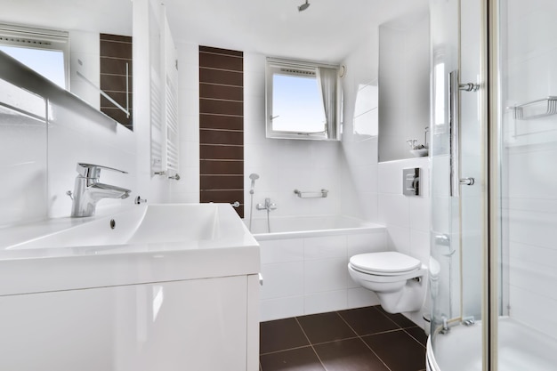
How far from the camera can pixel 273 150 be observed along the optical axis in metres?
3.07

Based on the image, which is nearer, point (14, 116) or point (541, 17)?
point (14, 116)

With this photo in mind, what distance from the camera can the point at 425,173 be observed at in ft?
6.21

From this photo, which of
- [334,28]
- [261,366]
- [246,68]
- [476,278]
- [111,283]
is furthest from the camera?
[246,68]

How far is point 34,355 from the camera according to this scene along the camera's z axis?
375 mm

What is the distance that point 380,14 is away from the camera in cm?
230

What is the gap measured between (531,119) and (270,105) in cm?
231

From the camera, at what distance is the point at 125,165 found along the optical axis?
1.41m

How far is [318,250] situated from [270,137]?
1490 mm

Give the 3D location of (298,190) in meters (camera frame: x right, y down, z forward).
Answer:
(0.24, 0.06, 3.12)

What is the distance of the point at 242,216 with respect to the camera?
2.96 metres

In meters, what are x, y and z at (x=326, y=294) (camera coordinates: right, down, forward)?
(0.38, 0.87, 2.09)

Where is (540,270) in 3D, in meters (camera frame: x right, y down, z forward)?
(1.24, 0.40, 1.25)

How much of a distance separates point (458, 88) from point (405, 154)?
4.95ft

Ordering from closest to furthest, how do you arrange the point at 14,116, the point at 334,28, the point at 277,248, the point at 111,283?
1. the point at 111,283
2. the point at 14,116
3. the point at 277,248
4. the point at 334,28

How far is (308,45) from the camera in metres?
2.80

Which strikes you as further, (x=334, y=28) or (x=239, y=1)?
(x=334, y=28)

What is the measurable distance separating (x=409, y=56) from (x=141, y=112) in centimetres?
238

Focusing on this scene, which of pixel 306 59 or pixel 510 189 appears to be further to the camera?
pixel 306 59

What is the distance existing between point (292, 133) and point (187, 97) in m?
1.22

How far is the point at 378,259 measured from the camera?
1901 millimetres

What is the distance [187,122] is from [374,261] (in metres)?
2.25

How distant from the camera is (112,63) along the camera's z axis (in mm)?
1275
